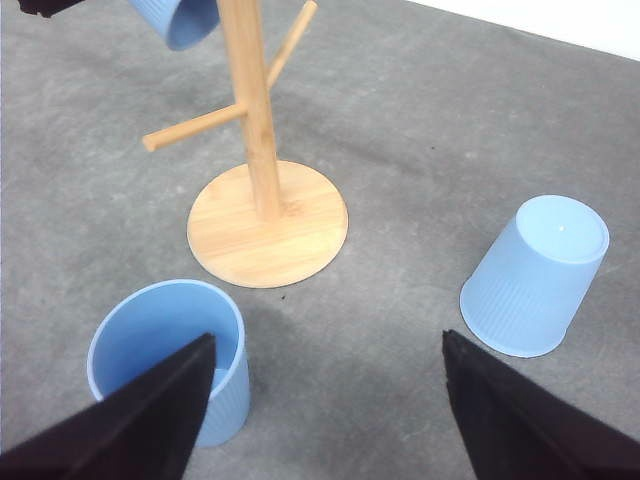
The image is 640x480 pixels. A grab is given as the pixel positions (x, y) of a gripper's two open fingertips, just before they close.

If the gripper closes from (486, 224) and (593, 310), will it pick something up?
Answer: Yes

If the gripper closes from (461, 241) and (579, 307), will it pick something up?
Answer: No

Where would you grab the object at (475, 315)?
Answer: [[482, 233], [602, 296]]

